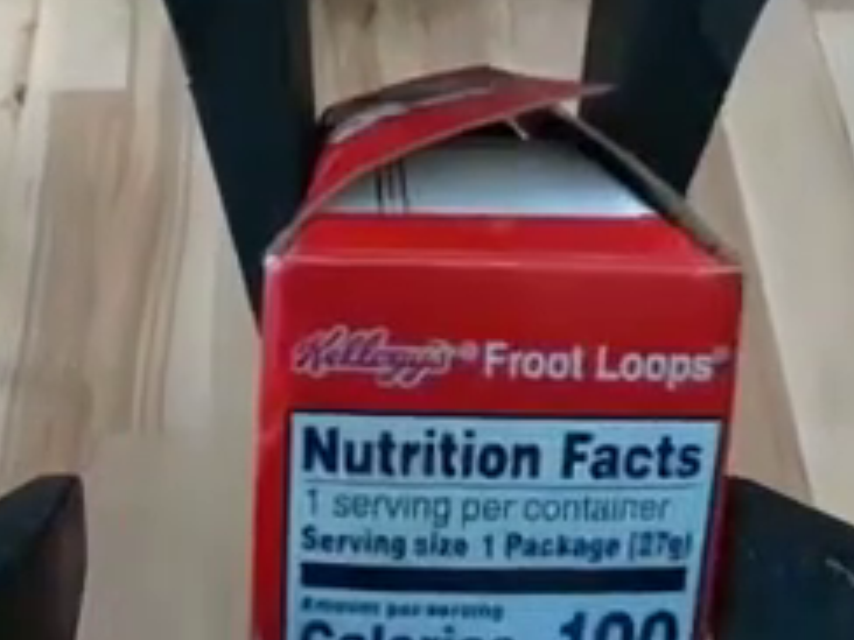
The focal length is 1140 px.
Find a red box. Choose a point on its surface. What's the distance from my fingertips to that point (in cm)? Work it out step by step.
Where the fingertips would meet: at (406, 533), depth ~ 11.0 cm
Red box: at (498, 285), depth ~ 9.0 cm
Ahead = object depth - fingertip depth = 9.0 - 11.0 = -2.0 cm
Right of the fingertips ~ 0.5 cm
Down from the fingertips ~ -2.3 cm
Straight-line distance = sqrt(ahead**2 + right**2 + down**2) = sqrt((-2.0)**2 + 0.5**2 + (-2.3)**2) = 3.1 cm
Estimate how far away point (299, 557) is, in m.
0.097
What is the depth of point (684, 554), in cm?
9.7
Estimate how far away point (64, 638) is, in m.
0.098
